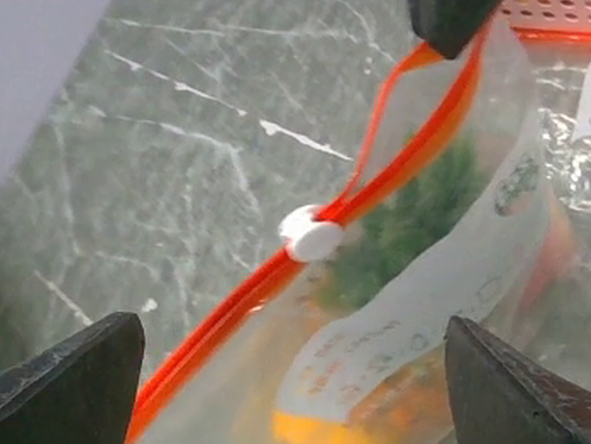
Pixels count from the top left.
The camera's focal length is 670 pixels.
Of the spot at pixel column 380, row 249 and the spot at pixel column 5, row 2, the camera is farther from the spot at pixel column 5, row 2.
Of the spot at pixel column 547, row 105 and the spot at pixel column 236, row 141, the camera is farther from the spot at pixel column 236, row 141.
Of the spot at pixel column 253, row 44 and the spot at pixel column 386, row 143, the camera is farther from the spot at pixel column 253, row 44.
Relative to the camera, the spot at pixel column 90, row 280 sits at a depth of 60 centimetres.
